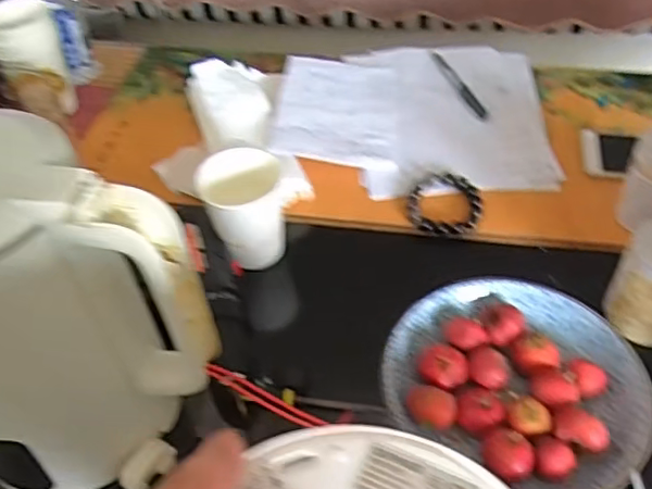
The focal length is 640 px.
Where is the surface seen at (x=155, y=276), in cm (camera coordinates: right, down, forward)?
(-8.8, 1.7, 33.3)

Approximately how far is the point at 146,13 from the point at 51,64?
66.4cm

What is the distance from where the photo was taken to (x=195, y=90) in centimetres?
67.7

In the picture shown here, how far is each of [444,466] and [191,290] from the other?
20.7cm

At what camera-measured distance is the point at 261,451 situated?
0.228 metres

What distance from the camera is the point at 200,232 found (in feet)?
1.767

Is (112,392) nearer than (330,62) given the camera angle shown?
Yes

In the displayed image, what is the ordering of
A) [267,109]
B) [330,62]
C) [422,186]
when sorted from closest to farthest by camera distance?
[422,186] → [267,109] → [330,62]

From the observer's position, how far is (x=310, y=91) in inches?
27.84

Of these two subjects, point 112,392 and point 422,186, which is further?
point 422,186

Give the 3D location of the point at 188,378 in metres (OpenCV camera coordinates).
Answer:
(-0.086, 0.084, 0.402)

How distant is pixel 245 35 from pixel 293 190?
0.741 meters

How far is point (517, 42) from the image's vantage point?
1209 millimetres

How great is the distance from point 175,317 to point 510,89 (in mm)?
493

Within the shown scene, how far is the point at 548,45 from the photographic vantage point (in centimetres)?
119.7

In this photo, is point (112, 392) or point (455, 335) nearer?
point (112, 392)

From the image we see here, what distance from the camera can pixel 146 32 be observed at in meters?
1.309

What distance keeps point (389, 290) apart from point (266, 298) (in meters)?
0.159

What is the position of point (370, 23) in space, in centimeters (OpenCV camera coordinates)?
(8.4, -42.4, 123.1)

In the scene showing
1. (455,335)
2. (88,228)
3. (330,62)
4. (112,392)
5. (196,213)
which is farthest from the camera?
(330,62)

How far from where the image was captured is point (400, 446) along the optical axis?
0.228 meters

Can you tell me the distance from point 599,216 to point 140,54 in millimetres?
583

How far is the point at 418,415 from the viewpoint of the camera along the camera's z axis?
1.433 feet
